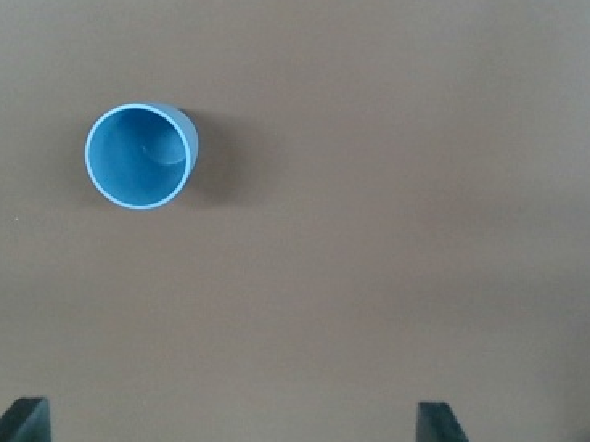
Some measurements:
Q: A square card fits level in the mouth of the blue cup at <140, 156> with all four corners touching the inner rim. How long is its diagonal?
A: 0.073 meters
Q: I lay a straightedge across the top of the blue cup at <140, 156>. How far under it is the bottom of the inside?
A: 0.099 meters
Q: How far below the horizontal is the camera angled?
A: 75 deg
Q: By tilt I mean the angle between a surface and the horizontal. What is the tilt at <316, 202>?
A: 0 deg
